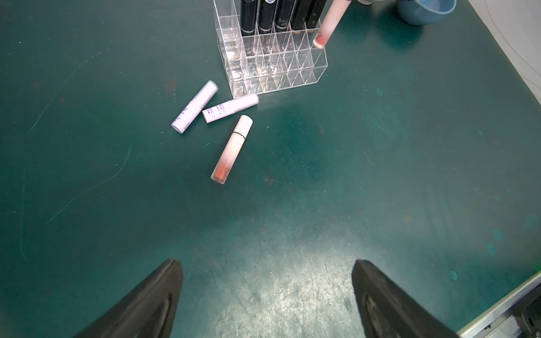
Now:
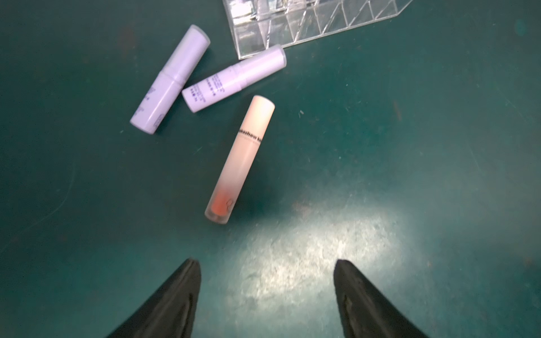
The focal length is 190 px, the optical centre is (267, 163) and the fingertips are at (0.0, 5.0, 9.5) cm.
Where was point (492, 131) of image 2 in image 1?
[373, 142]
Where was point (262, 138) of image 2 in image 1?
[246, 137]
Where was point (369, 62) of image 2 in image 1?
[303, 103]
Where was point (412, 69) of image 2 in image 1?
[326, 108]
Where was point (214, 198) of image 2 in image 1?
[216, 168]
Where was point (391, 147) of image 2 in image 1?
[319, 147]
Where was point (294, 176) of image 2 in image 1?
[264, 161]
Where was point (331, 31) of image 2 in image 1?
[283, 88]
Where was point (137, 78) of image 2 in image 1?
[174, 105]
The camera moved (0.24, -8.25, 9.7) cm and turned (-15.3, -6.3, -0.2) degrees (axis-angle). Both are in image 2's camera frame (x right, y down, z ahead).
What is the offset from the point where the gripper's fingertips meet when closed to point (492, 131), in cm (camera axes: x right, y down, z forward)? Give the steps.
In image 1: (373, 142)
Lens distortion: small
Without the rotation = (373, 142) rotated by (15.3, 6.3, 0.2) degrees = (412, 84)
Disparity in x = 412 − 492 = -80 px
Pixels from centre = 412 − 267 = 145 px
Depth = (focal length × move right − pixels from centre × move ahead) / disparity = (190 × 0.24 − 145 × 9.7) / (-80) = (45.6 − 1406.5) / (-80) = -1360.9 / (-80) = 17.0 cm
Right of the camera ≈ 20.3 cm
Down from the camera ≈ -2.7 cm
From the fingertips = (right, down, depth) − fingertips = (20.3, -2.7, 17.0) − (0.0, 5.0, 9.5) = (20.3, -7.7, 7.5) cm
Would closing now pinch that exact spot? no
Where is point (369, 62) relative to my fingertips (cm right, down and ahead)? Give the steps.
In image 1: (303, 103)
Lens distortion: small
Without the rotation = (303, 103) rotated by (15.3, 6.3, 0.2) degrees = (332, 38)
Disparity in x = 332 − 369 = -37 px
Pixels from centre = 332 − 267 = 65 px
Depth = (focal length × move right − pixels from centre × move ahead) / disparity = (190 × 0.24 − 65 × 9.7) / (-37) = (45.6 − 630.5) / (-37) = -584.9 / (-37) = 15.8 cm
Right of the camera ≈ 8.5 cm
Down from the camera ≈ -7.9 cm
From the fingertips = (right, down, depth) − fingertips = (8.5, -7.9, 15.8) − (0.0, 5.0, 9.5) = (8.5, -12.9, 6.3) cm
Would closing now pinch that exact spot? no
